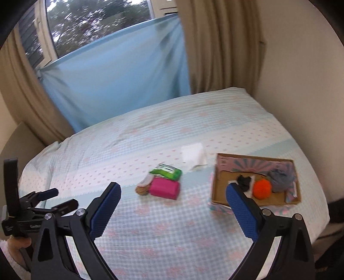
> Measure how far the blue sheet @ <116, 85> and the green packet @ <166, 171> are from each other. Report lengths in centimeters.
81.2
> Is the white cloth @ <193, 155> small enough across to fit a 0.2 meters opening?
yes
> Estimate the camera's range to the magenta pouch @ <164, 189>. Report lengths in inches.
17.4
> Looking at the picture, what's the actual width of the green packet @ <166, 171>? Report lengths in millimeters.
52
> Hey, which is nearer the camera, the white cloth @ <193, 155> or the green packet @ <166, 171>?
green packet
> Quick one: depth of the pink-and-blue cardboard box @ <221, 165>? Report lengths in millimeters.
458
